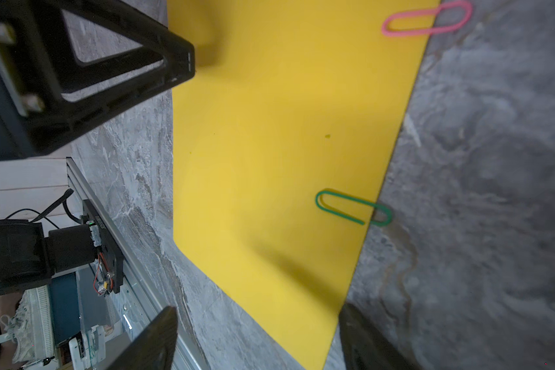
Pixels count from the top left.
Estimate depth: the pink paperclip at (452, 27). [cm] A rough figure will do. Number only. 6
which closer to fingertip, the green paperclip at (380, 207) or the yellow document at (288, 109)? green paperclip
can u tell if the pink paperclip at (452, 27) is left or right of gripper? right
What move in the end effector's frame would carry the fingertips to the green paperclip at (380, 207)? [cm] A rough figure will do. right 4, up 5, forward 1
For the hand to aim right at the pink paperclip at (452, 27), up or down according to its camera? up
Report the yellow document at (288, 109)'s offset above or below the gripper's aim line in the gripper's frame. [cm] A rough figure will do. up 7
